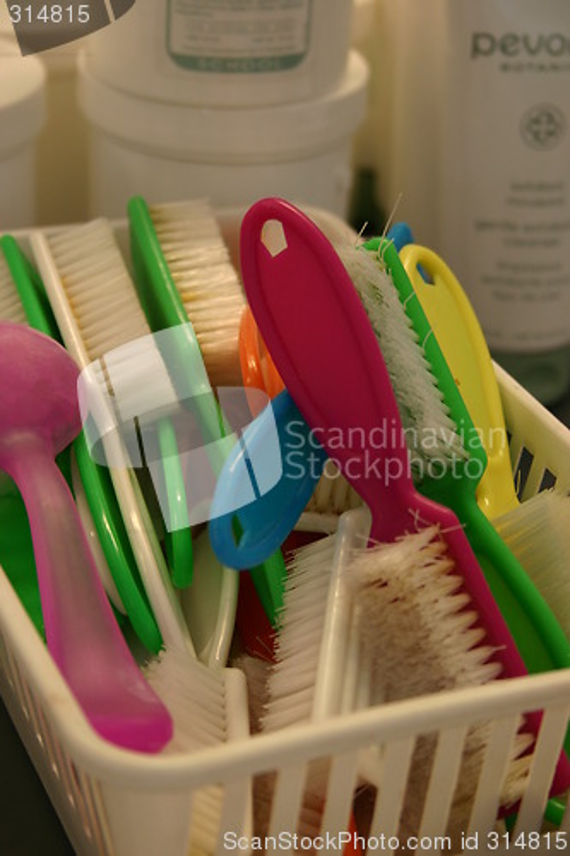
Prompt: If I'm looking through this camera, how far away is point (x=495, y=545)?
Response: 20.0in

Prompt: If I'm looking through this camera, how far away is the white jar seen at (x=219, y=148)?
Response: 26.0in

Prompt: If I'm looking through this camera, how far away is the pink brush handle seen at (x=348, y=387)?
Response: 19.4in

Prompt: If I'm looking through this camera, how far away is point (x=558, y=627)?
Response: 20.0in

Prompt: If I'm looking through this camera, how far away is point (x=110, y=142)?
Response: 26.9in

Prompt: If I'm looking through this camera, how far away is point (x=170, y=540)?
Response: 20.5in

